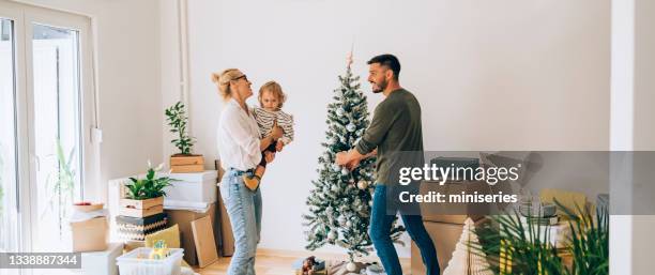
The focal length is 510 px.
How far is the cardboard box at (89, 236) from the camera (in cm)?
371.7
